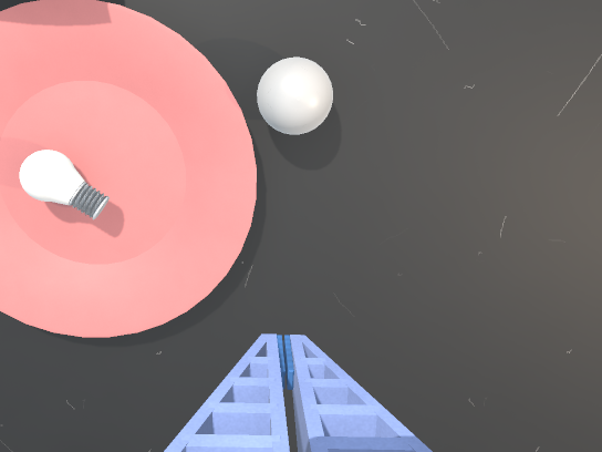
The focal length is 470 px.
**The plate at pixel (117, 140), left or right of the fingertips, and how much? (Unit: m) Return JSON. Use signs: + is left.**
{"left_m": 0.093}

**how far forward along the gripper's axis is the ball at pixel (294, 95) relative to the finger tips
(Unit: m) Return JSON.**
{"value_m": 0.113}

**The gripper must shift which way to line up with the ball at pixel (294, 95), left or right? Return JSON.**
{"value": "right"}

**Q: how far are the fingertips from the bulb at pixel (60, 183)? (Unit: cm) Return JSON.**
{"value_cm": 17.4}

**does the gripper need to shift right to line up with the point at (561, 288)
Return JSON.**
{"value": true}

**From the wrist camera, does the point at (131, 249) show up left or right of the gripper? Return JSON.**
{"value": "left"}

